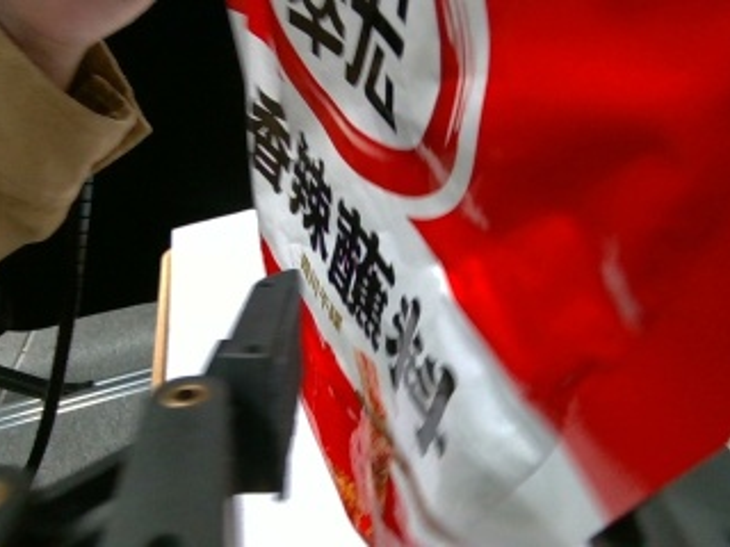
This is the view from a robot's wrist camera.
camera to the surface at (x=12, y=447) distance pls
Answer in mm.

about 1156mm

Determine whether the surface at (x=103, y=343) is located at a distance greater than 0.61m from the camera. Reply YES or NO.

YES

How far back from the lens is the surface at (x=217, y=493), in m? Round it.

about 0.06m

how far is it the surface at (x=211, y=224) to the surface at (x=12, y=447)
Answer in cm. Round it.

about 111cm

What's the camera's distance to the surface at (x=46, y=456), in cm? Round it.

about 112cm

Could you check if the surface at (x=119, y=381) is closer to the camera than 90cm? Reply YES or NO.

NO

